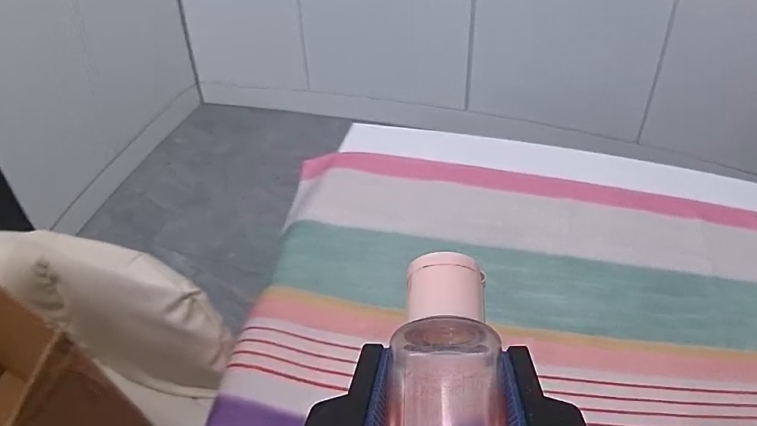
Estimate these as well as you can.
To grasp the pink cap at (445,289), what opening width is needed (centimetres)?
It measures about 1.9 centimetres.
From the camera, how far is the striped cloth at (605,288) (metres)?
It's roughly 0.423 metres from the lens.
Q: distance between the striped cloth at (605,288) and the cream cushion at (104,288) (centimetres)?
Best guess: 42.5 centimetres.
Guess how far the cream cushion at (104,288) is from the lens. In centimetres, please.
The camera is 32.9 centimetres from the cream cushion at (104,288).
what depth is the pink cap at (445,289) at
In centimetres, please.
I'd estimate 11.8 centimetres.
